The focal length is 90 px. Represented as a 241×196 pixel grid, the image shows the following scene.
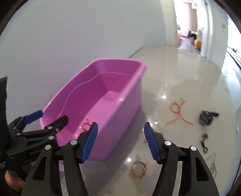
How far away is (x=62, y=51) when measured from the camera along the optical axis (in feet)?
1.010

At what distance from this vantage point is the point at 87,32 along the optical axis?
35.6cm

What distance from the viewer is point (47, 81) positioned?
0.307m

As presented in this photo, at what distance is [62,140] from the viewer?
0.260 meters

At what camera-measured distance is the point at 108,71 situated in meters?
0.381

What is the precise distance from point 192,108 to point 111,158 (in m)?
0.381

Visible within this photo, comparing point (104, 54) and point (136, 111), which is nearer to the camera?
point (136, 111)

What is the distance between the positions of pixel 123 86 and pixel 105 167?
0.333m

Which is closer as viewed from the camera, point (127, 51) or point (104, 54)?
point (104, 54)

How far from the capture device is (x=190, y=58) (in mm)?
550

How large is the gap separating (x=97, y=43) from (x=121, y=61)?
26.6 centimetres

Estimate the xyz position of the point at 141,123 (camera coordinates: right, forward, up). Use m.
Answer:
(0.078, 0.340, -0.078)

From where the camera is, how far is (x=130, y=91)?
0.201 metres

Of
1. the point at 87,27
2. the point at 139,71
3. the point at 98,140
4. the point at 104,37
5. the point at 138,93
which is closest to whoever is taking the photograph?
the point at 98,140

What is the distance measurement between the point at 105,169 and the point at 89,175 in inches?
2.82

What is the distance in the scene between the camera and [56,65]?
1.028 ft

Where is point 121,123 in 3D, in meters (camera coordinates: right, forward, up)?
(0.003, 0.255, -0.056)
